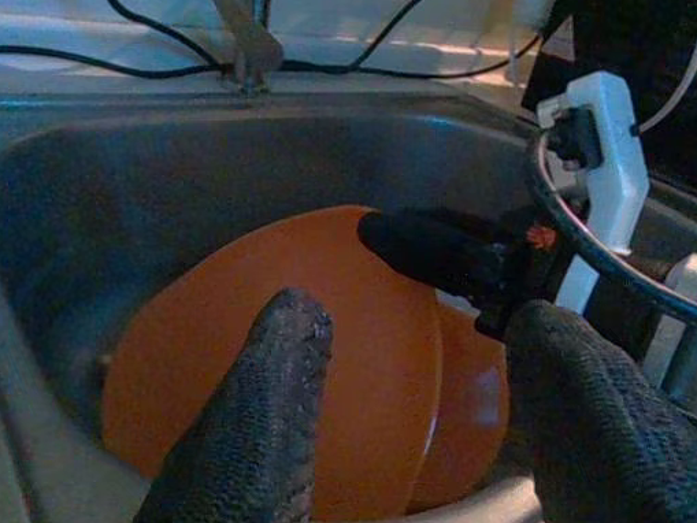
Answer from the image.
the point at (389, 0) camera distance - 61.5cm.
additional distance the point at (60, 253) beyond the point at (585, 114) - 18.0cm.
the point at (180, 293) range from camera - 31.7cm.
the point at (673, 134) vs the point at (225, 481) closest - The point at (225, 481).
